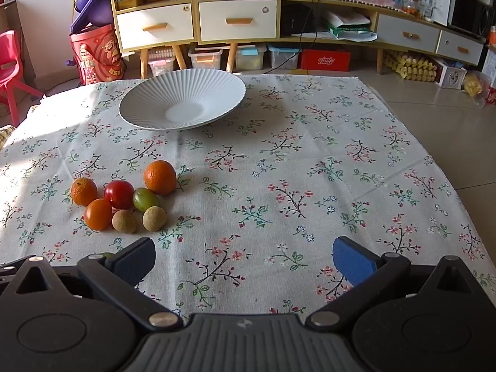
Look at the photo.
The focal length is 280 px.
Could you tell me the width of the mandarin at <158, 175>? Roughly is fine.
=> 4 centimetres
What distance is there between the white ribbed bowl at <187, 98> and the green fruit at <144, 198>? Roughly is fine.
=> 25 centimetres
Range to the mandarin at <158, 175>? Roughly is fine.
=> 30 centimetres
